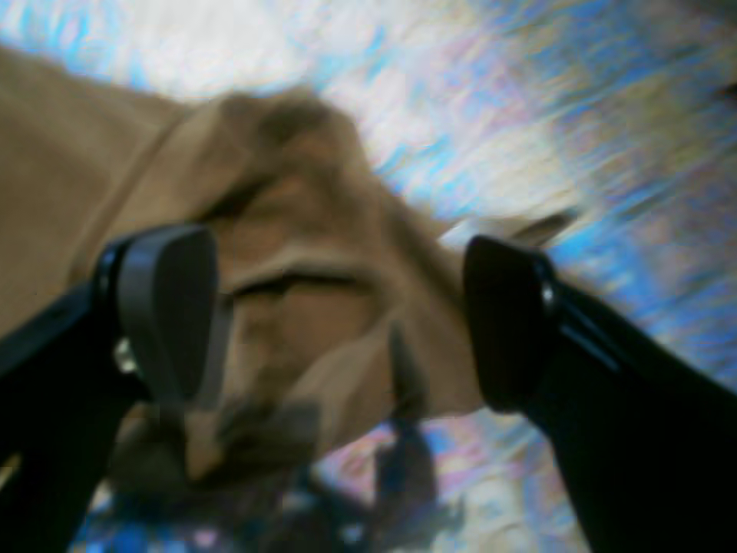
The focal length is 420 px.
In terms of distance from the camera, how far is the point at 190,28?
23.6cm

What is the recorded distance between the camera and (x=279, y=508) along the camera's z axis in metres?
0.195

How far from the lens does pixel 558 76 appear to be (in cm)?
34.5

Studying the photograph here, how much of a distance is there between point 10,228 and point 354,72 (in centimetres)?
21.2

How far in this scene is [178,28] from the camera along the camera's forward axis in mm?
234

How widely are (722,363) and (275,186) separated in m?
0.351

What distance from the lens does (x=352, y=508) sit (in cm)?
20.8

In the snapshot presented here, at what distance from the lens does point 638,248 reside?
1.087 ft

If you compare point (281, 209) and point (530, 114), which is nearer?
point (281, 209)

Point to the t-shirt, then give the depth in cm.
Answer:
(300, 253), 21.6 cm

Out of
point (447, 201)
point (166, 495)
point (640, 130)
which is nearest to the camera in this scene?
point (166, 495)

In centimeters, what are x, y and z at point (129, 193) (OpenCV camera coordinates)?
(-11.9, -4.2, 19.9)

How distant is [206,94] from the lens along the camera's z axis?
0.230 meters

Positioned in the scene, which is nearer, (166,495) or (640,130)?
(166,495)

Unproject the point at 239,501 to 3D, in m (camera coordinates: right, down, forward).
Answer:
(-0.060, 0.104, 0.189)

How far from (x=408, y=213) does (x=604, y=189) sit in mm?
175

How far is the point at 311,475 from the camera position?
0.204m

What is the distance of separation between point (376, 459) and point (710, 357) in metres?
0.275
